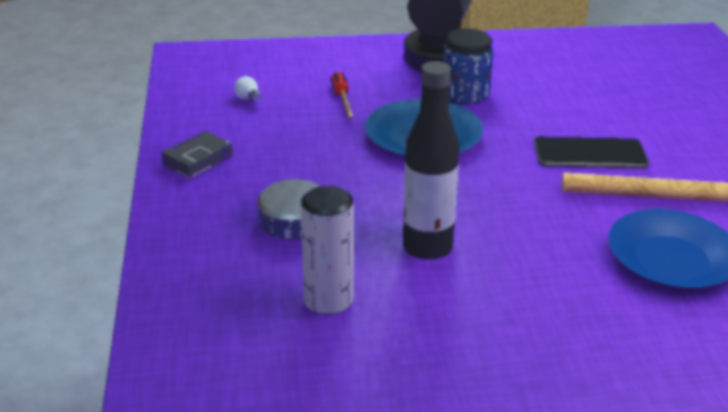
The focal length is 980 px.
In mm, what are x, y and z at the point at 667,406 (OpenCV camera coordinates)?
(292, 193, 942)

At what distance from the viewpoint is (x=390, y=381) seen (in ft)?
3.19

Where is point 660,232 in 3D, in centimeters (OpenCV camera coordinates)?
(35.9, 3.3, 117.0)

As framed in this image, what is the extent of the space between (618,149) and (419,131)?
39.7 cm

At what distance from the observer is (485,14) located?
2.86m

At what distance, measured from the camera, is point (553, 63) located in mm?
1571

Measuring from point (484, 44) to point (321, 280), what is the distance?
0.53m

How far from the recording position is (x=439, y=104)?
40.92 inches

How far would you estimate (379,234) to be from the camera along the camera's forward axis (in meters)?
1.18

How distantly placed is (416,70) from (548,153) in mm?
319

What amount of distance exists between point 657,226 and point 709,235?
6.2 cm

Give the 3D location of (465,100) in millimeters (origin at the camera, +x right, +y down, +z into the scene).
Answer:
(149, -156, 1441)

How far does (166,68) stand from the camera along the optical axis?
5.058 ft

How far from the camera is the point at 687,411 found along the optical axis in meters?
0.94

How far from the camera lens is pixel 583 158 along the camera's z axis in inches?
51.50

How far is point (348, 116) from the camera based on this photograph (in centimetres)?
139.3
